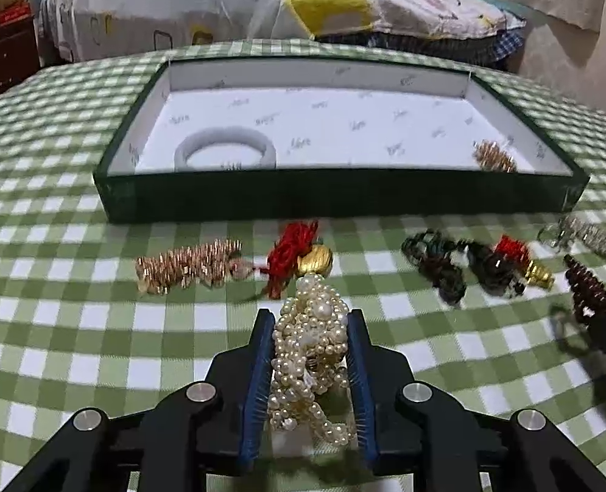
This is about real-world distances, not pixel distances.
The estimated distance from the spot at (427, 114) to the spot at (161, 115) is 253 millimeters.
Measured in 3D, the distance from the spot at (203, 445) to the spot at (99, 11) is 1424 millimeters.
The camera is separated from the spot at (451, 238) by 202 millimeters.
Measured point to point, the spot at (43, 33) and the spot at (451, 238) are 2524 millimeters apart.
The distance from the camera to the spot at (99, 11) is 975 millimeters.
Out of the spot at (427, 114) and the spot at (43, 33), closest to the camera is the spot at (427, 114).
